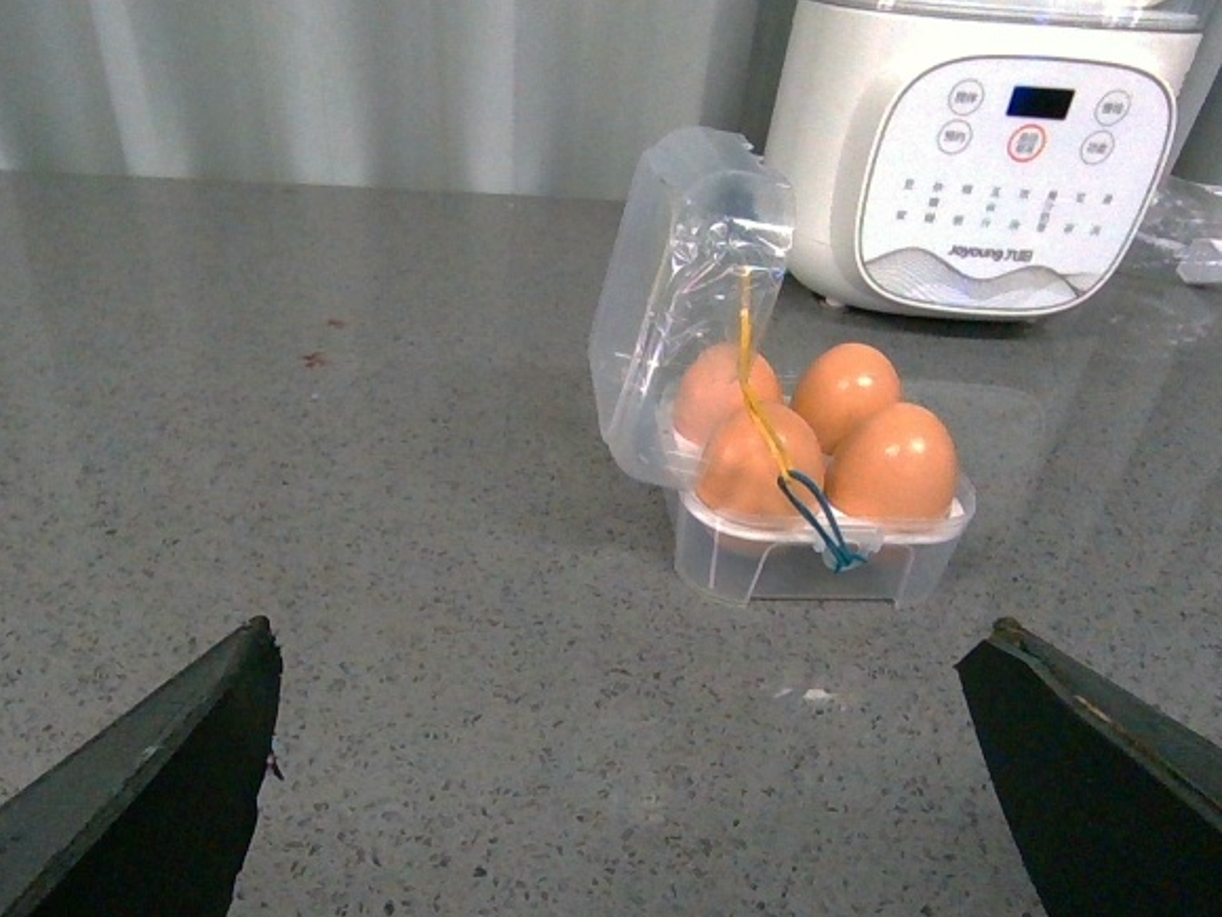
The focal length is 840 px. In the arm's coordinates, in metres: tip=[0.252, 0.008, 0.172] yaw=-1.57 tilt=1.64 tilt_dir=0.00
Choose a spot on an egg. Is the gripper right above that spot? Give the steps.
Egg: at (896, 464)
Going straight down, the gripper lands: below the picture
Gap right in the picture ≈ 0.104 m
Gap up in the picture ≈ 0.156 m
Picture right, in the arm's axes = (cos(yaw), sin(yaw)) = (cos(-1.57), sin(-1.57)) = (0.001, -1.000)
Picture up, in the arm's axes = (-sin(yaw), cos(yaw)) = (1.000, 0.001)
Move = gap right * picture right + gap up * picture up = 0.104 * (0.001, -1.000) + 0.156 * (1.000, 0.001) = (0.156, -0.104) m
Target = tip + move = (0.252, 0.008) + (0.156, -0.104) = (0.408, -0.096) m
Distance to move = sqrt(0.156^2 + (-0.104)^2) = 0.187 m
Lined up (within 0.02 m)? 0.187 >= 0.02, so no
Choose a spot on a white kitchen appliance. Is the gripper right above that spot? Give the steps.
White kitchen appliance: at (972, 133)
Going straight down, the gripper lands: below the picture
Gap right in the picture ≈ 0.209 m
Gap up in the picture ≈ 0.373 m
Picture right, in the arm's axes = (cos(yaw), sin(yaw)) = (cos(-1.57), sin(-1.57)) = (0.001, -1.000)
Picture up, in the arm's axes = (-sin(yaw), cos(yaw)) = (1.000, 0.001)
Move = gap right * picture right + gap up * picture up = 0.209 * (0.001, -1.000) + 0.373 * (1.000, 0.001) = (0.373, -0.209) m
Target = tip + move = (0.252, 0.008) + (0.373, -0.209) = (0.625, -0.201) m
Distance to move = sqrt(0.373^2 + (-0.209)^2) = 0.428 m
Lined up (within 0.02 m)? 0.428 >= 0.02, so no
